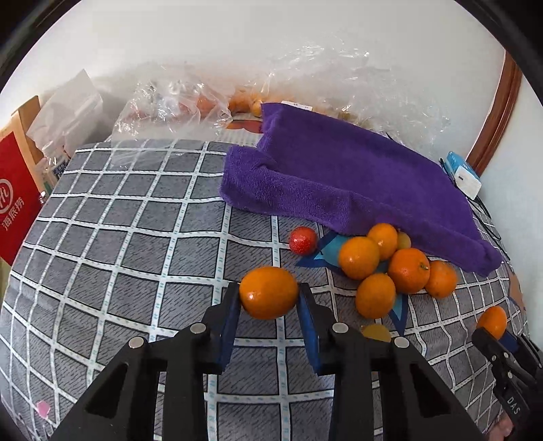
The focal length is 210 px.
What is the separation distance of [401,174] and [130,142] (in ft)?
1.354

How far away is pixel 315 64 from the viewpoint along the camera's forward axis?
29.2 centimetres

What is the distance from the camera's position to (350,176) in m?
0.244

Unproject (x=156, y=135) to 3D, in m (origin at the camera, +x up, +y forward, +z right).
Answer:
(0.131, 0.226, -0.148)

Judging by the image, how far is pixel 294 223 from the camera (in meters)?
0.186

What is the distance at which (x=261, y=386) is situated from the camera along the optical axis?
0.101 metres

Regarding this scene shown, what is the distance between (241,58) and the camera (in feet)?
1.046

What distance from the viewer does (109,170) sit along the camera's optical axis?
0.191 meters

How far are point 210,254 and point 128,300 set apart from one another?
7.2 centimetres

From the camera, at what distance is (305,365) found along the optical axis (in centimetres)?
11.3

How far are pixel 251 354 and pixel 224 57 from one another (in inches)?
19.62

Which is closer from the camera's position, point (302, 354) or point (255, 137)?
point (302, 354)

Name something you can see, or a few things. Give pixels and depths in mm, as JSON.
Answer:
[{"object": "oval orange fruit", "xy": [268, 292], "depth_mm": 99}]

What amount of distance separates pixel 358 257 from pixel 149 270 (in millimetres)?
158

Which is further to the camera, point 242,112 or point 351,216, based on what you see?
point 242,112

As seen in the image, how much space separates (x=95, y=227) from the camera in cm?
14.7

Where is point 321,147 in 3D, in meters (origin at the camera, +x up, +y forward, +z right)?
(0.127, 0.279, 0.078)

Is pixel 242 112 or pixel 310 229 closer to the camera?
pixel 310 229
